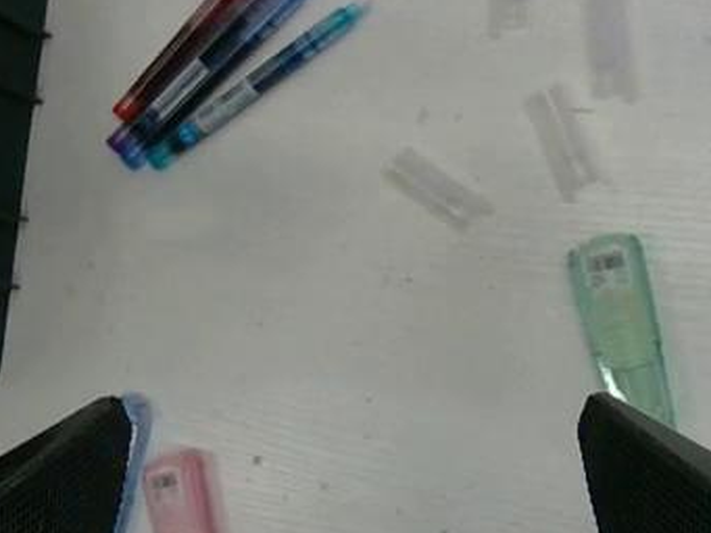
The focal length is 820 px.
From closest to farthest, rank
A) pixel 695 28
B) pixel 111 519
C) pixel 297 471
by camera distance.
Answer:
pixel 111 519 < pixel 695 28 < pixel 297 471

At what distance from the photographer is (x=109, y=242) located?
1.262ft

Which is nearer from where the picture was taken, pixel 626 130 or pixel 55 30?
pixel 626 130

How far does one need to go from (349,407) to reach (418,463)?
3.6 cm

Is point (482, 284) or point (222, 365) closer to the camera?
point (482, 284)

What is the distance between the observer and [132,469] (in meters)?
0.366

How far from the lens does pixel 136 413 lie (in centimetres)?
36.3

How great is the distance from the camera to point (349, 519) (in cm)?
33.1

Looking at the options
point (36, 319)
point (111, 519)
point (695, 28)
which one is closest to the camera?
point (111, 519)

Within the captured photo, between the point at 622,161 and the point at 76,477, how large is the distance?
24.9 cm

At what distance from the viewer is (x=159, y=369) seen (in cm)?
36.8

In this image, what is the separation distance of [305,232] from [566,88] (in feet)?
0.397

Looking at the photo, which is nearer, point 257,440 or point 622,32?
point 622,32

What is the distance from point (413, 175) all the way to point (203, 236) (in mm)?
100

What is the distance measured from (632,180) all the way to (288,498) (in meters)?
0.188

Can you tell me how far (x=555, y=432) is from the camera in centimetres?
30.9

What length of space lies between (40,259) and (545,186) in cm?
24.0

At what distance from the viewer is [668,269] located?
30.2 cm

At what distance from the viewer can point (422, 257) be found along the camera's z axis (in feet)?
1.095

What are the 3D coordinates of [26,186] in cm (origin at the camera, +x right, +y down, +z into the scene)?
(-16.1, -3.9, 40.4)

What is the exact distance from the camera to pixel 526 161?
1.064 ft

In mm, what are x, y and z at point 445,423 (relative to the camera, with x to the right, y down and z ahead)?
(35, 62, 323)

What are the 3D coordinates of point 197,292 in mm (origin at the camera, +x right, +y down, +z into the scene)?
(-71, 12, 366)
